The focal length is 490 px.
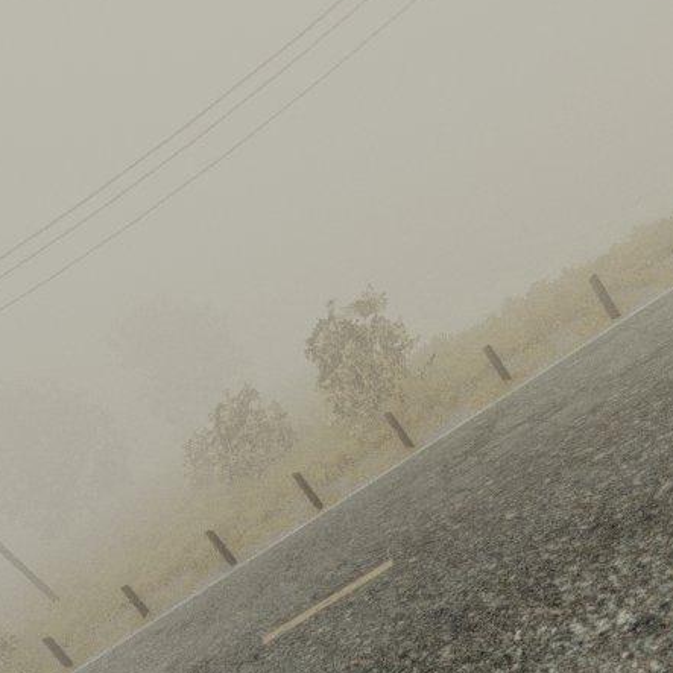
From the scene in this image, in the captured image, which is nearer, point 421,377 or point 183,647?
point 183,647

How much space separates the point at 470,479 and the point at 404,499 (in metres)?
1.32

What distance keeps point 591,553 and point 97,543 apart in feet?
96.8

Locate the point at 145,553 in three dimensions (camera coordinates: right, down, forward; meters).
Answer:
(-6.66, 7.60, 16.04)

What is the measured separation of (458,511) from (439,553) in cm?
84

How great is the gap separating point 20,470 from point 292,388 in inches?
978

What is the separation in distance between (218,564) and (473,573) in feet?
28.0

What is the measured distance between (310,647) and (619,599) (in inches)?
145

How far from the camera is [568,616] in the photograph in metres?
4.03

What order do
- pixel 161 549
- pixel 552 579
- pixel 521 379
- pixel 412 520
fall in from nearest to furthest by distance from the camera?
pixel 552 579 < pixel 412 520 < pixel 521 379 < pixel 161 549

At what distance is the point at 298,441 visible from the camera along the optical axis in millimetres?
18390

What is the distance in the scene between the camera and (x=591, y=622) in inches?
152

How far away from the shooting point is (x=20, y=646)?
52.0ft

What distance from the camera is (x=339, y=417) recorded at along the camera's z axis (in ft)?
58.4

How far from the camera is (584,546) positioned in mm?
4655

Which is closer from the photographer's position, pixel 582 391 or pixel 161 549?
pixel 582 391

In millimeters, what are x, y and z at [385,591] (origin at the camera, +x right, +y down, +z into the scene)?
(621, 3278, 5879)

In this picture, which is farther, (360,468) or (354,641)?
(360,468)

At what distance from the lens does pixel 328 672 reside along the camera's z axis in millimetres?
5116

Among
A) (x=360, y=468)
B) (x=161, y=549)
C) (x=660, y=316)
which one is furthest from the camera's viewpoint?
(x=161, y=549)

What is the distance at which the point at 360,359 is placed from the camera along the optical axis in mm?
13856

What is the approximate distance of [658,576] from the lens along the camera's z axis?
3896 mm

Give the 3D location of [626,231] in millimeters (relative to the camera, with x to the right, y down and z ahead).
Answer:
(10937, -3803, 19076)
